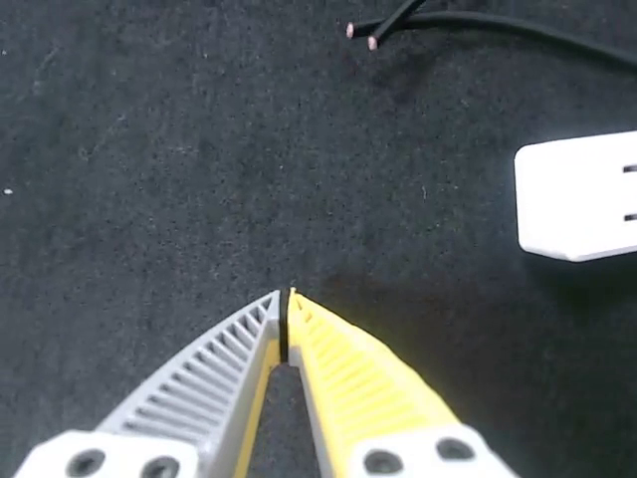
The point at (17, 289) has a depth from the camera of 15.1 centimeters.
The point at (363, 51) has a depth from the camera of 15.0 centimeters.
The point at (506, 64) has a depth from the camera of 14.5 centimeters.
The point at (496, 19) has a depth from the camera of 14.7 centimeters.
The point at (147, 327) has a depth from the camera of 14.4 centimeters.
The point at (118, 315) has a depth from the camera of 14.6 centimeters.
